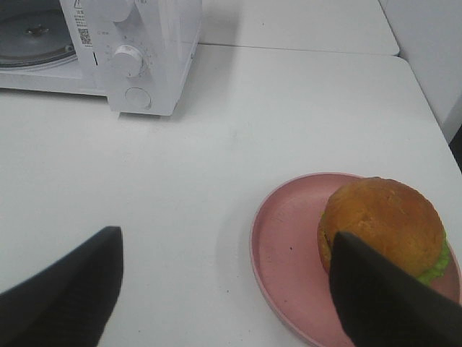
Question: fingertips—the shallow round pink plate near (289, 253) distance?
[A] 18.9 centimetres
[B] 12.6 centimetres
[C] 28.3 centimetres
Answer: C

